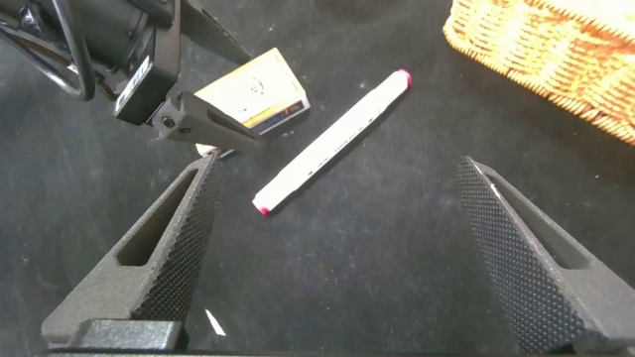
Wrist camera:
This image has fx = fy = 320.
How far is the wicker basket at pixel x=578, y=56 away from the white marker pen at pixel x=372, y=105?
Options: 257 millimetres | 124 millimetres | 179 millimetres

124 millimetres

